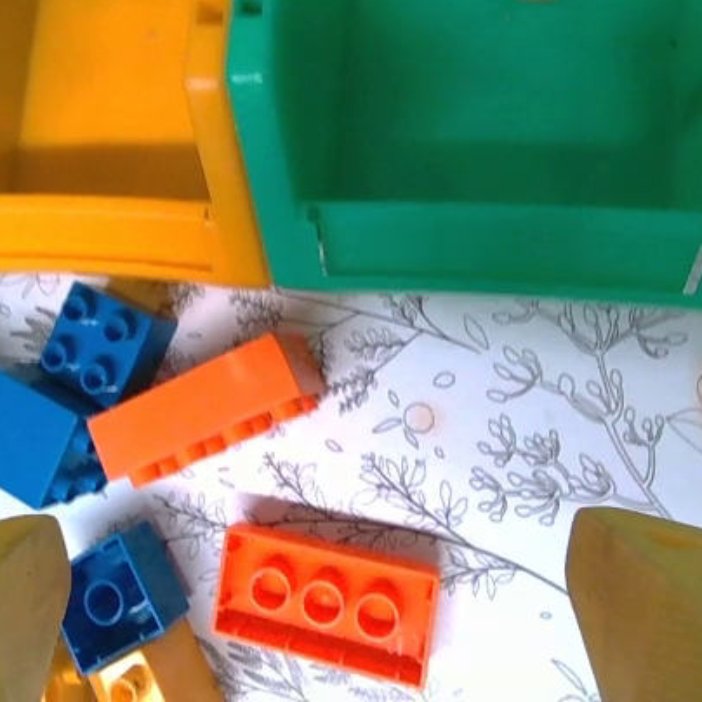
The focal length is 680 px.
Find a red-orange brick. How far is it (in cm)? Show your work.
Position in the image: (331, 581)
Endpoints: (220, 579), (433, 628)
Span in pixels = √((433 − 220)² + (628 − 579)²) = 219 px
True span ≈ 6.5 cm
Distance from the camera = focal length × true span / span in pixels = 680 × 6.5 / 219 = 20.2 cm
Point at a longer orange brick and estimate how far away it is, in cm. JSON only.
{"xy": [204, 405], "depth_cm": 19.0}
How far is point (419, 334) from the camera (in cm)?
20.8
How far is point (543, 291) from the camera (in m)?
0.169
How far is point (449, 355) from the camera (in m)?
0.206
